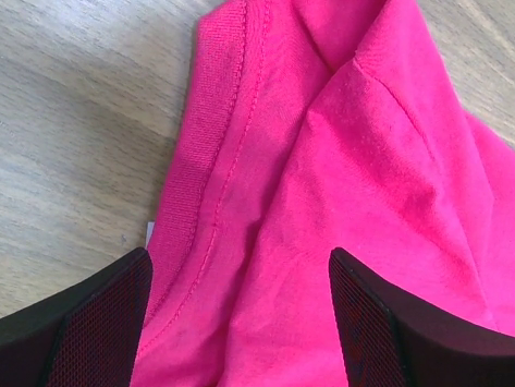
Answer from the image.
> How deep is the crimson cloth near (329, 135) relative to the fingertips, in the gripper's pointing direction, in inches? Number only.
2.2
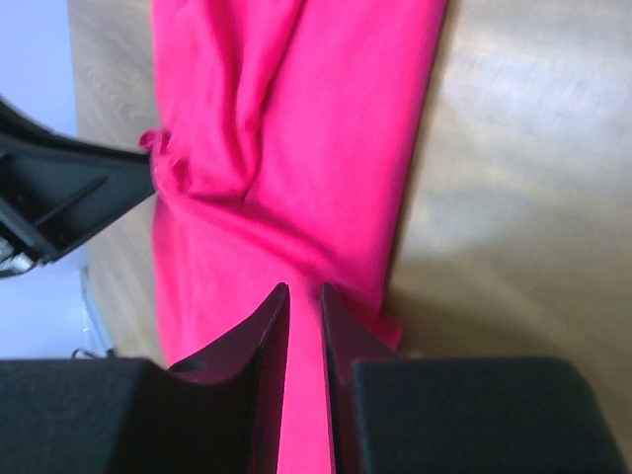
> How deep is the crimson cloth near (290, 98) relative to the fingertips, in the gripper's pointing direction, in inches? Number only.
2.6
